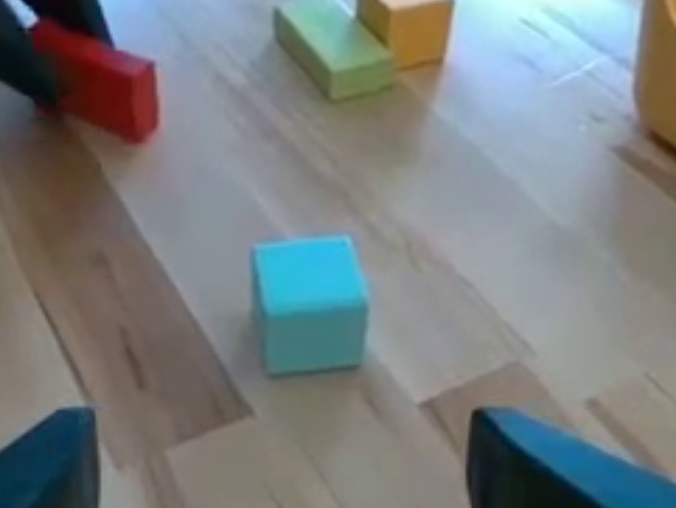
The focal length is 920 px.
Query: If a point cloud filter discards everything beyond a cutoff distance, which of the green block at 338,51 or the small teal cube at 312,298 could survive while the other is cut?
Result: the small teal cube
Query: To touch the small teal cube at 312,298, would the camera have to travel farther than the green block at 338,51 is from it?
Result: no
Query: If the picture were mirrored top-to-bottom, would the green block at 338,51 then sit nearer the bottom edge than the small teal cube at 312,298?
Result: yes
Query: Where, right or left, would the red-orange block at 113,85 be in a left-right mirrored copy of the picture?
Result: right
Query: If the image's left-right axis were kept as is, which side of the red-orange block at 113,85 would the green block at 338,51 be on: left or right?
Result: right
